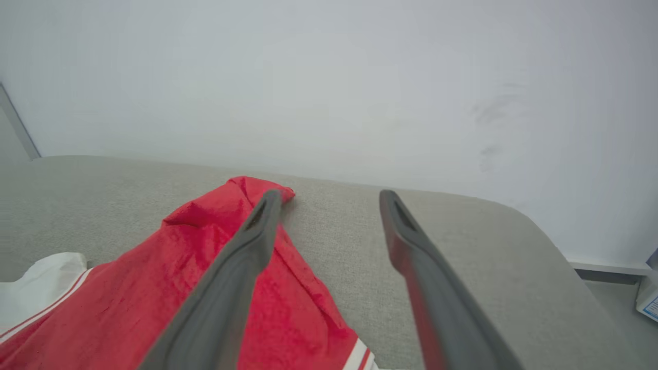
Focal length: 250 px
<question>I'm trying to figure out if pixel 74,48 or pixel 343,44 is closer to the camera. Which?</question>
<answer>Pixel 343,44.</answer>
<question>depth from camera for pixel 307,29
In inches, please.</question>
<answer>20.4 in.</answer>
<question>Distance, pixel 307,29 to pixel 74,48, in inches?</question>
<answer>25.9 in.</answer>
